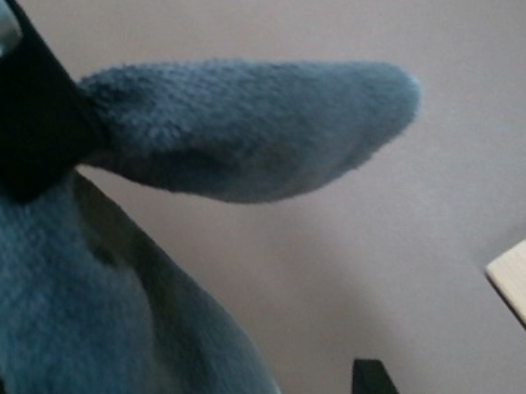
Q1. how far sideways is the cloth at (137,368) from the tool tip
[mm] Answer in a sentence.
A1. Measured sideways from the fingers, the position of the cloth at (137,368) is 9 mm left.

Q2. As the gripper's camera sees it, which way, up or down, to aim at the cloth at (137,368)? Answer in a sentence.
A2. To face the cloth at (137,368) head-on, the arm should shift in its camera frame up.

